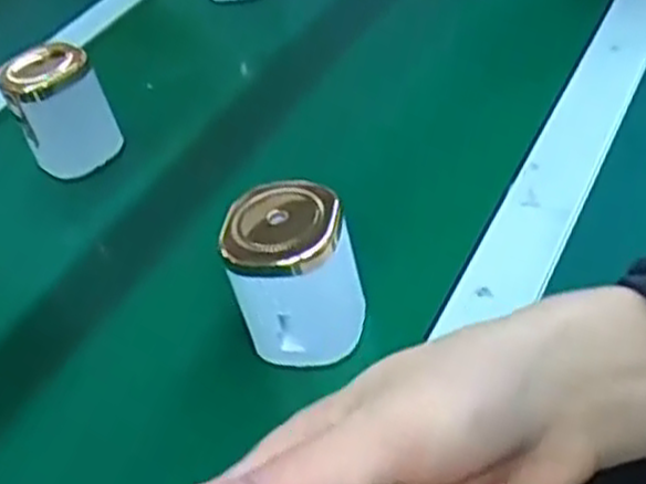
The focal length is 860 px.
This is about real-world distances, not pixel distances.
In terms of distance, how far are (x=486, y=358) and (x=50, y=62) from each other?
15.78 inches

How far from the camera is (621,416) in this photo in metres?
0.272

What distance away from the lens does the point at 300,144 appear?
75.7 centimetres

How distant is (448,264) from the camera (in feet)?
2.611

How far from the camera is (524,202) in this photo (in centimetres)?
46.1

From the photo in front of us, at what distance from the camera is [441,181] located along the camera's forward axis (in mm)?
749

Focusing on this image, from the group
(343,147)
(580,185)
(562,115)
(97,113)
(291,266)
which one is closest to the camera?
(291,266)

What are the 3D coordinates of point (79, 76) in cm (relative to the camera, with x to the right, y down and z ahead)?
(-15.9, -10.8, 55.7)

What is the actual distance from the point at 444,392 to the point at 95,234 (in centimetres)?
43.2

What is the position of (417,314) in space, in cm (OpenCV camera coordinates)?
(9.2, 7.0, 83.2)

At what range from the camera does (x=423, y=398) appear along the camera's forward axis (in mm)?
237

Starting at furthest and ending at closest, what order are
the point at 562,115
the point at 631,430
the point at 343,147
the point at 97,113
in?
1. the point at 343,147
2. the point at 97,113
3. the point at 562,115
4. the point at 631,430

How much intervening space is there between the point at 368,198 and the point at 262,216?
39.1 centimetres

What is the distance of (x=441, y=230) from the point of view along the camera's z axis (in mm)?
779

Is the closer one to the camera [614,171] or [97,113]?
[614,171]

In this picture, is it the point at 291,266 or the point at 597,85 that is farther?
the point at 597,85

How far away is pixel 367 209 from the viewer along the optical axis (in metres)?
0.784

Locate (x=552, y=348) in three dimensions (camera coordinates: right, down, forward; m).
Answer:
(0.071, 0.033, 0.263)

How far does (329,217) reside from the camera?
1.271 ft

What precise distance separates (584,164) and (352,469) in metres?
0.289

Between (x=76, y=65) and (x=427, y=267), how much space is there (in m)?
0.383

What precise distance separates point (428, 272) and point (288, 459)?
587 millimetres

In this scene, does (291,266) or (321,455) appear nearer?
(321,455)
